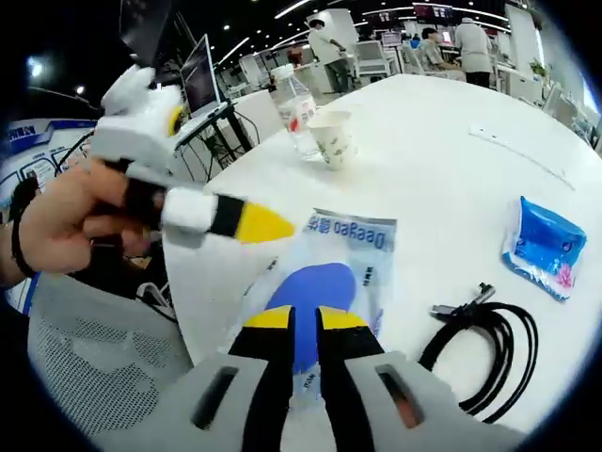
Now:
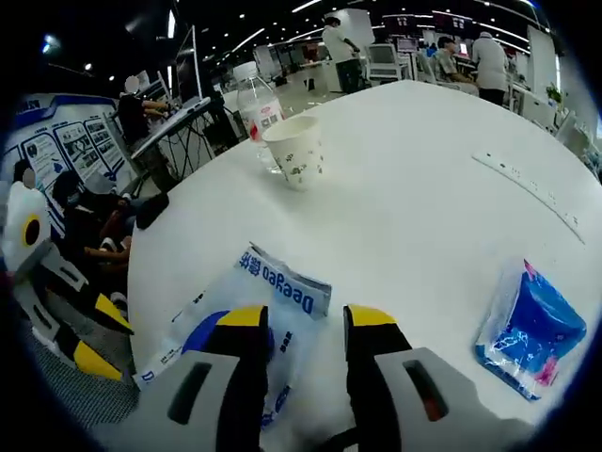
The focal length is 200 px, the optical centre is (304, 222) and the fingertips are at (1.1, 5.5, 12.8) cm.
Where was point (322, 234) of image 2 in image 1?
[369, 197]
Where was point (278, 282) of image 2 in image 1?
[352, 229]
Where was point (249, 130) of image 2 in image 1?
[289, 124]
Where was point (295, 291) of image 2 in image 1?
[368, 232]
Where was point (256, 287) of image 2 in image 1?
[330, 241]
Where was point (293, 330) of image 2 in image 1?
[372, 264]
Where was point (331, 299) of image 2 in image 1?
[397, 230]
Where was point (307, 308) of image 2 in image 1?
[379, 244]
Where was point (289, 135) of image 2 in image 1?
[333, 122]
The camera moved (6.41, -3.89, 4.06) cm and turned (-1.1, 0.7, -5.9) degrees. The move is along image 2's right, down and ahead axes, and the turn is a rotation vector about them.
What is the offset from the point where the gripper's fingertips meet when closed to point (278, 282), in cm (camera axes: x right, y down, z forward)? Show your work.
Same point in image 1: (352, 229)
Lens distortion: small
With the camera's turn undone = (352, 229) rotated by (1.1, -0.7, 5.9) degrees = (349, 230)
Disparity in x = 349 - 278 = 71 px
Pixels from centre = 349 - 304 = 45 px
Depth = (focal length * move right - pixels from centre * move ahead) / disparity = (200 * 6.41 - 45 * 4.06) / 71 = (1282 - 182.7) / 71 = 1099.3 / 71 = 15.5 cm
Right of the camera: about -2.0 cm
Down from the camera: about 4.8 cm
Offset = (right, down, depth) - fingertips = (-2.0, 4.8, 15.5) - (1.1, 5.5, 12.8) = (-3.1, -0.7, 2.7) cm
Between the fingers? no
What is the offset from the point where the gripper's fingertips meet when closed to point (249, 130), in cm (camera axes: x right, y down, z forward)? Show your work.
Same point in image 1: (289, 124)
Lens distortion: too large to triangulate
Depth: about 24.3 cm
Right of the camera: about -7.4 cm
Down from the camera: about -12.5 cm
Offset = (right, down, depth) - fingertips = (-7.4, -12.5, 24.3) - (1.1, 5.5, 12.8) = (-8.5, -18.0, 11.5) cm
Between the fingers? no
